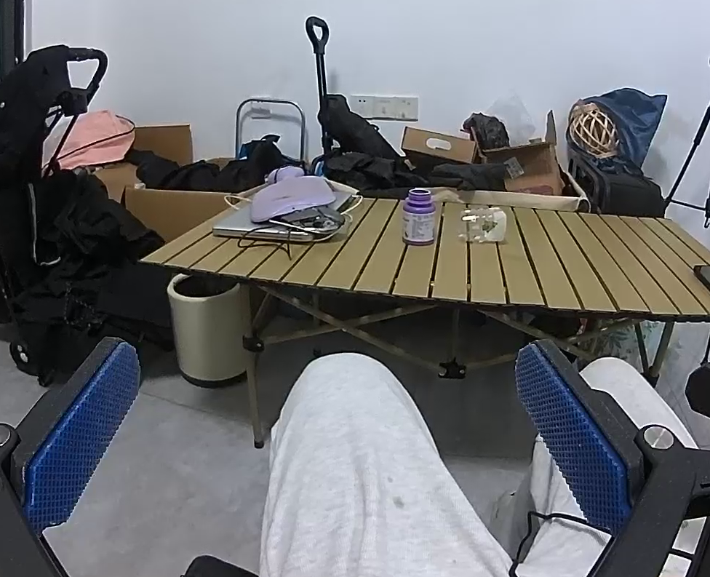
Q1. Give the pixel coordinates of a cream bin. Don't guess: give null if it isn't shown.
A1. (x=209, y=331)

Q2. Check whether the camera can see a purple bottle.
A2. yes

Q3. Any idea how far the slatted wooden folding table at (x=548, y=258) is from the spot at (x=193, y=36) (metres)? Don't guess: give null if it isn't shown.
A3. approx. 1.62m

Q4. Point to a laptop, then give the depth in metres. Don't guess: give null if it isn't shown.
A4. (x=248, y=229), 0.86m

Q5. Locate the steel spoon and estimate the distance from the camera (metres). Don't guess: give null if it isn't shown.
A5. null

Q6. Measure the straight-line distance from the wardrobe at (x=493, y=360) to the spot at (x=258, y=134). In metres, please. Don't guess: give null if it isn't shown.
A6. null

